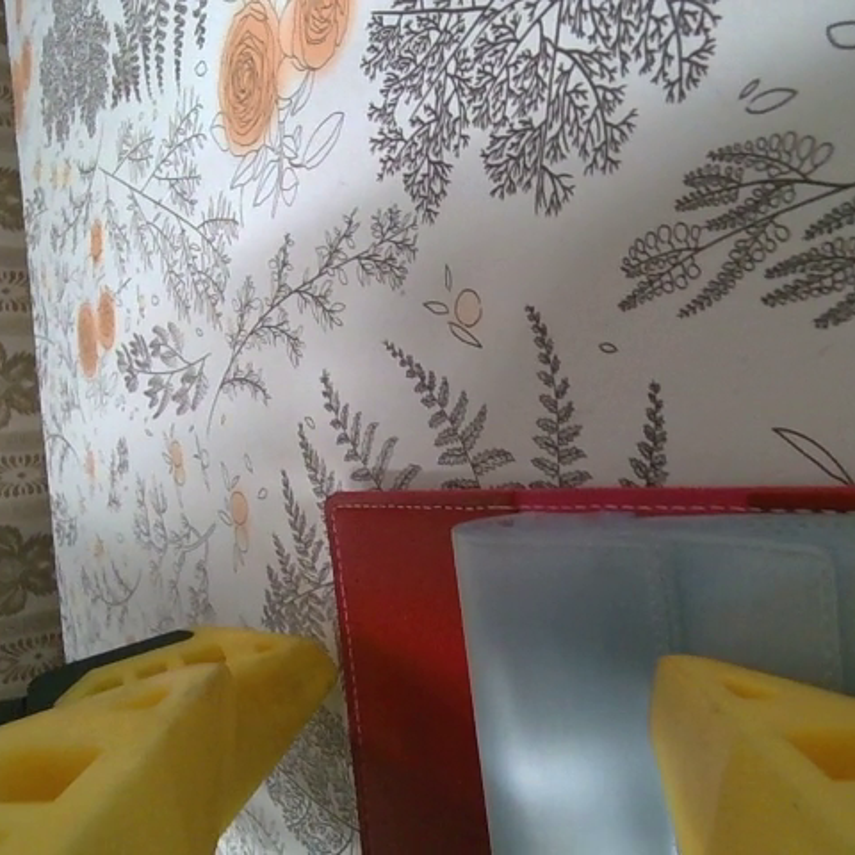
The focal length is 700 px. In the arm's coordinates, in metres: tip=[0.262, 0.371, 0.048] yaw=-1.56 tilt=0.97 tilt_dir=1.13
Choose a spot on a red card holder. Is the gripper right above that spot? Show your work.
Red card holder: at (390, 538)
Spot straight below the gripper: (523, 664)
Error right in the image ≈ -0.048 m
Error up in the image ≈ 0.009 m
Image right, in the arm's axes = (cos(yaw), sin(yaw)) = (cos(-1.56), sin(-1.56)) = (0.011, -1.000)
Image up, in the arm's axes = (-sin(yaw), cos(yaw)) = (1.000, 0.011)
Move = error right × image right + error up × image up = -0.048 × (0.011, -1.000) + 0.009 × (1.000, 0.011) = (0.008, 0.048) m
Target = tip + move = (0.262, 0.371) + (0.008, 0.048) = (0.270, 0.419) m
Distance to move = √(0.008² + 0.048²) = 0.049 m
Lined up (within 0.02 m)? 0.049 ≥ 0.02, so no
